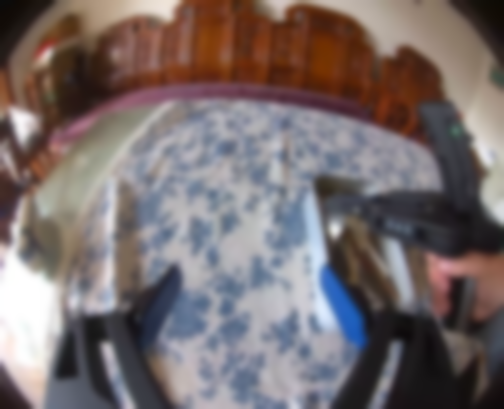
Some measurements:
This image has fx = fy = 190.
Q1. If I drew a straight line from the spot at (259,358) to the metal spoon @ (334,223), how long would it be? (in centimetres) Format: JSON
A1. {"answer_cm": 17.4}

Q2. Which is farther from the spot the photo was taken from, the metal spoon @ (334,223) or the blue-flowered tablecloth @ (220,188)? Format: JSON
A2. {"answer": "blue-flowered tablecloth"}

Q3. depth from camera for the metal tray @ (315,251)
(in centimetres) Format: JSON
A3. {"answer_cm": 22.6}

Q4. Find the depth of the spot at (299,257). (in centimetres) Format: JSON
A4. {"answer_cm": 24.6}

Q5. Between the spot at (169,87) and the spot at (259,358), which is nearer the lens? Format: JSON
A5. {"answer": "spot at (259,358)"}

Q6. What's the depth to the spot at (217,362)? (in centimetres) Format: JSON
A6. {"answer_cm": 16.3}

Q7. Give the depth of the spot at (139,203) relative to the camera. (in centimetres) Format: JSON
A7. {"answer_cm": 28.0}

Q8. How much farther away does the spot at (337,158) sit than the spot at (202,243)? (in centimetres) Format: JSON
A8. {"answer_cm": 13.8}

